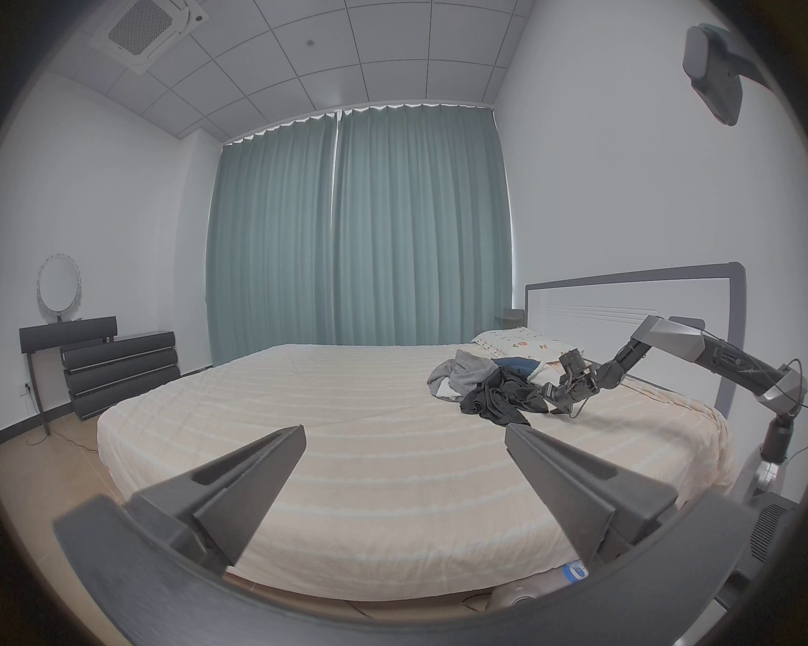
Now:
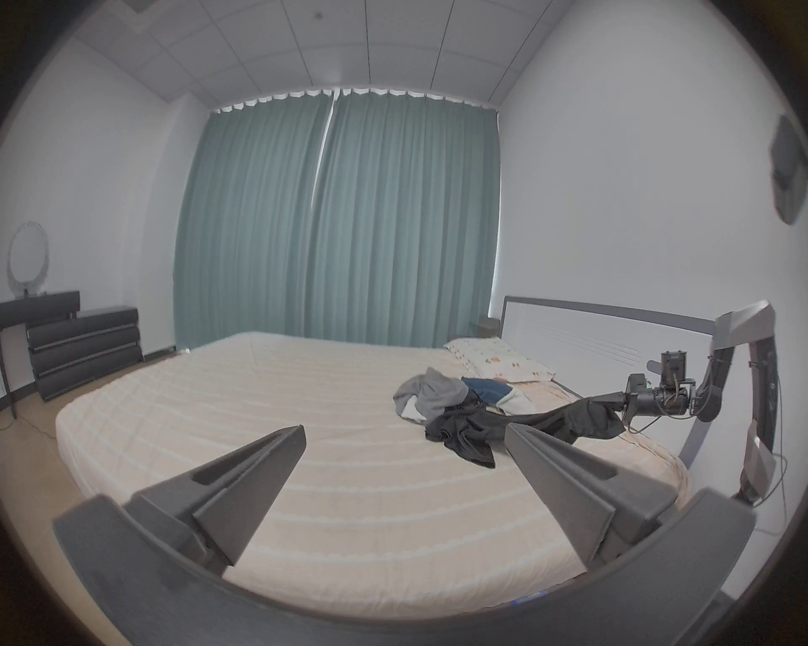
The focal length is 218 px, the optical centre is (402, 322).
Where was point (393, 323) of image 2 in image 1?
[420, 324]
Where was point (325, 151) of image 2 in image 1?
[337, 170]
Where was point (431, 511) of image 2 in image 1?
[473, 468]
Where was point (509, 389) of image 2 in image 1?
[537, 363]
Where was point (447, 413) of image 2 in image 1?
[479, 388]
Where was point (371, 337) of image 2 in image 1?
[400, 339]
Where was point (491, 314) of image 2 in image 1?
[515, 306]
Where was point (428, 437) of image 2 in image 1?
[463, 410]
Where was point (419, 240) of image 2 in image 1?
[436, 242]
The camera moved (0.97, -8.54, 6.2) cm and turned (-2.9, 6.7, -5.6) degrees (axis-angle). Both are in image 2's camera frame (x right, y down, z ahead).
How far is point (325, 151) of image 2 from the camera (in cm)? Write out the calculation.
In image 1: (337, 170)
Lens distortion: too large to triangulate
Depth by eye ≈ 162.8 cm
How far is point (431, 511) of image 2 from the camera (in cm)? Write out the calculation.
In image 1: (473, 468)
Lens distortion: too large to triangulate
Depth by eye ≈ 34.4 cm
